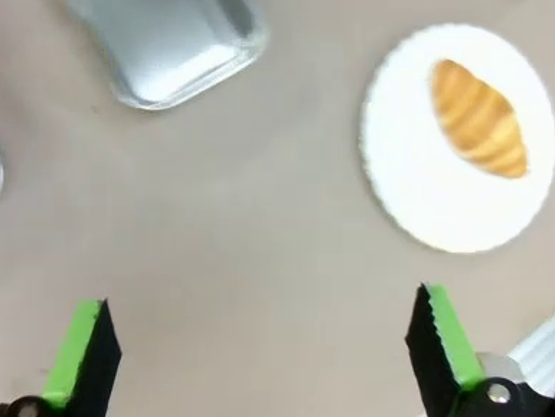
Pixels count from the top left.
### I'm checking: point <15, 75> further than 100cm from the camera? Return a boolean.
False

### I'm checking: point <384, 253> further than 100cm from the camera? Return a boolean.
False

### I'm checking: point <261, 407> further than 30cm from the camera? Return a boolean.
True

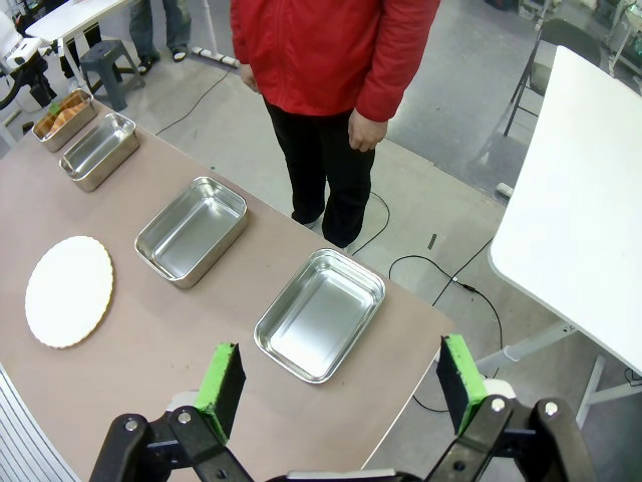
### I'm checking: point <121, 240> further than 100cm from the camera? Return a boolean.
False

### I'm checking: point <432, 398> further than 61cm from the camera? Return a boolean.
True

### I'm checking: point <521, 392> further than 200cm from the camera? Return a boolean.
False

